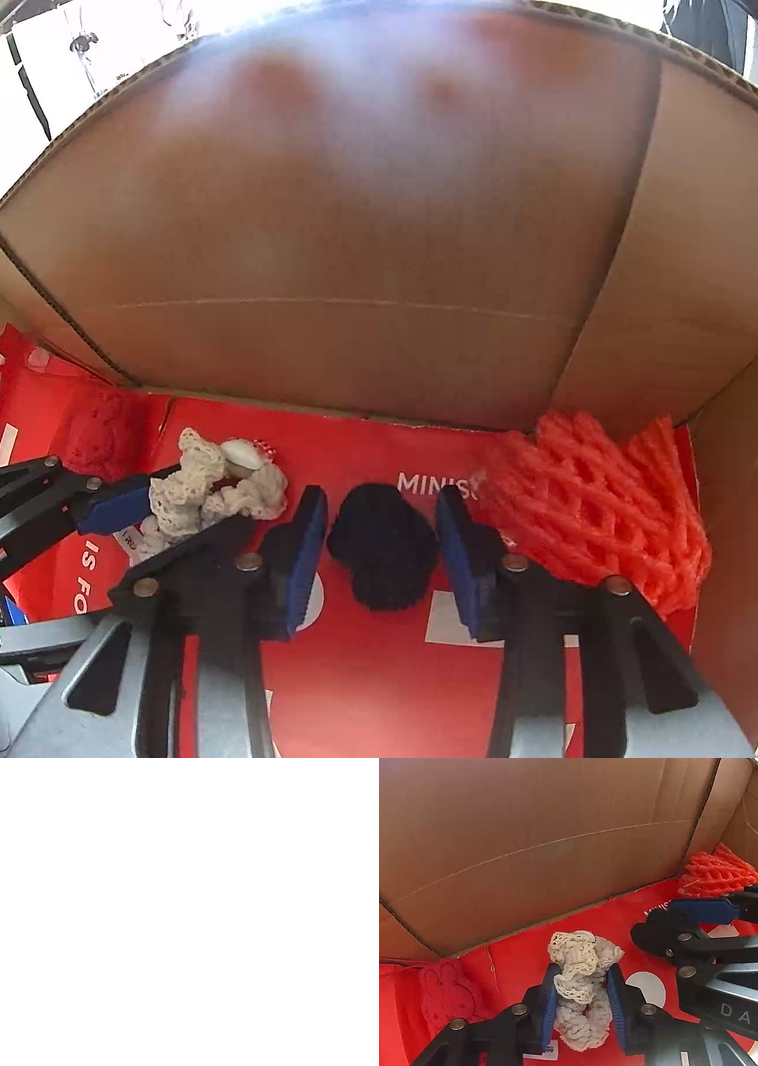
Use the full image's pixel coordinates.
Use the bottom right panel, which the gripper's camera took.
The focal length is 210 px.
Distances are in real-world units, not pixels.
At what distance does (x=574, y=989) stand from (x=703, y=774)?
146 mm

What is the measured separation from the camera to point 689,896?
14.3cm

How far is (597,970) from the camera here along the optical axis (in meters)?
0.11

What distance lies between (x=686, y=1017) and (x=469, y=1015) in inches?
5.42

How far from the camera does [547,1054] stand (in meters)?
0.10

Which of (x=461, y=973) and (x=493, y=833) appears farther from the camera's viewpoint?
(x=461, y=973)

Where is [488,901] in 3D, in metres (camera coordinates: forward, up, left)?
(0.106, 0.006, 0.043)

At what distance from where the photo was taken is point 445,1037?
0.183 ft

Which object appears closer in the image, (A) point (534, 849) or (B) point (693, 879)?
(A) point (534, 849)

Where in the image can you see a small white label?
(547, 1051)

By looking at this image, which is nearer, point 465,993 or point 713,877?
point 465,993

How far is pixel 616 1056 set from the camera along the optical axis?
0.323 ft

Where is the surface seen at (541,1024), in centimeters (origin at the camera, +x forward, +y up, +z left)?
(7.2, -4.4, 1.1)

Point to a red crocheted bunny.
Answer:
(447,991)

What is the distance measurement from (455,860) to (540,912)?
69 millimetres

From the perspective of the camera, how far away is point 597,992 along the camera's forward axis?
106mm

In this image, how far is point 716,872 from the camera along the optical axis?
129 millimetres

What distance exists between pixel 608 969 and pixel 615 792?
92 millimetres

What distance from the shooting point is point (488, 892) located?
0.10 m
